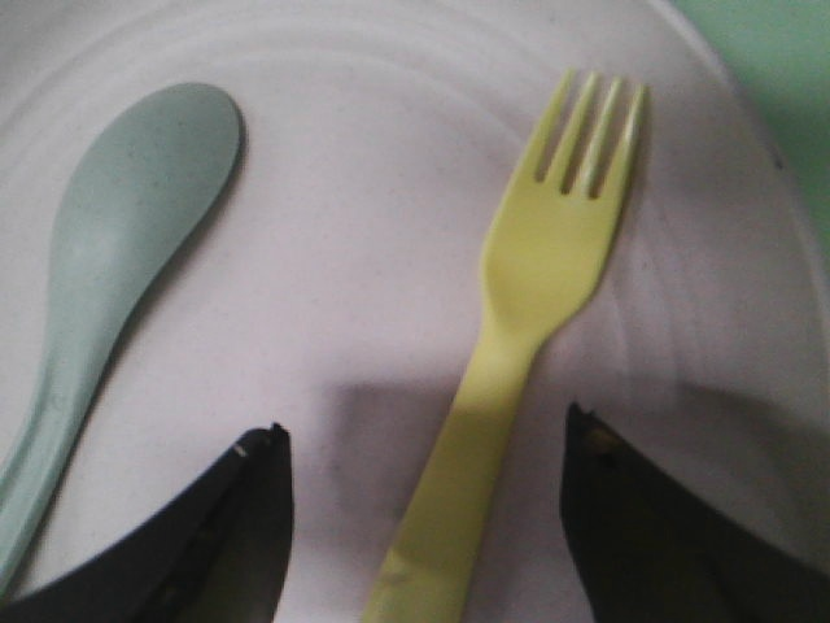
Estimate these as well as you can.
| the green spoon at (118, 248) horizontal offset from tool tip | 71 millimetres left |
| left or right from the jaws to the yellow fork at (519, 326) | right |
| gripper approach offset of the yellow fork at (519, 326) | 29 millimetres |
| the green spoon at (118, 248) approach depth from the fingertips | 44 millimetres |
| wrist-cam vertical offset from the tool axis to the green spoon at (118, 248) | 29 millimetres up |
